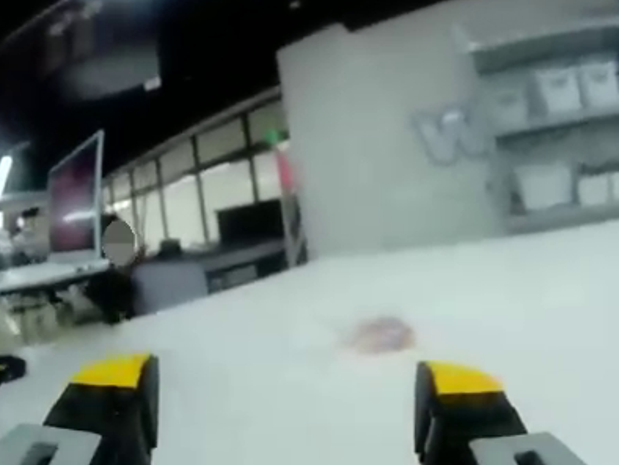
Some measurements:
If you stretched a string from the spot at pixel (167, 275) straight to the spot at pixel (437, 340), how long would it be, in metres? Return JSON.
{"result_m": 2.22}
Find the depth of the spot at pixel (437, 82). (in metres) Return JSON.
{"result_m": 2.45}
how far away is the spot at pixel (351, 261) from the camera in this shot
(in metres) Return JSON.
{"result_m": 1.10}
